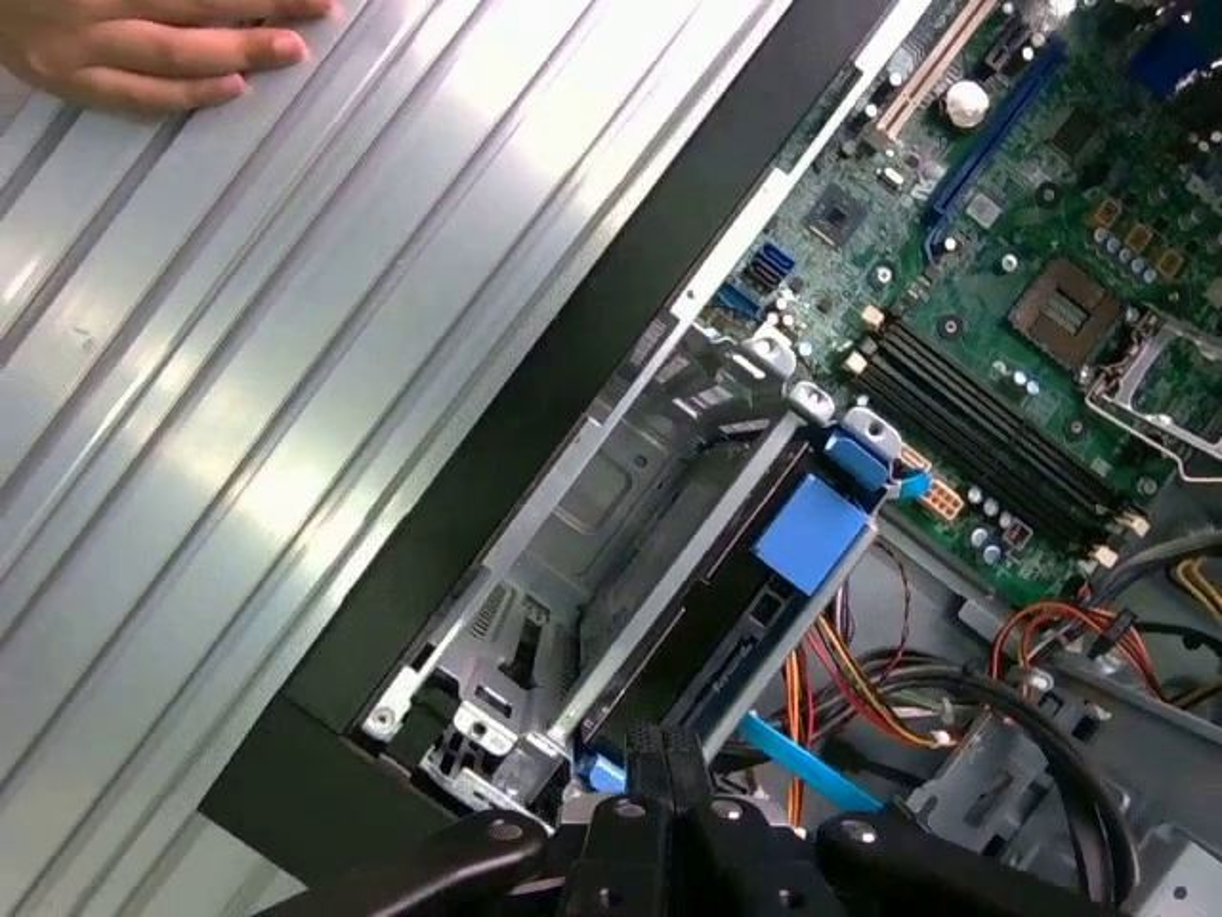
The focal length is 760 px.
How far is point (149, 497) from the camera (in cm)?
34.6
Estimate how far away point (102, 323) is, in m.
0.341
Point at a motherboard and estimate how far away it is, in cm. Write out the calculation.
Location: (990, 266)
Edges: (903, 462), (1182, 98)
Size in pixels = √((1182 - 903)² + (462 - 98)²) = 459 px
Physical size ≈ 21.0 cm
Depth = focal length · physical size / size in pixels = 760 · 21.0 / 459 = 34.8 cm
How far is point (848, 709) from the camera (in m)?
0.300
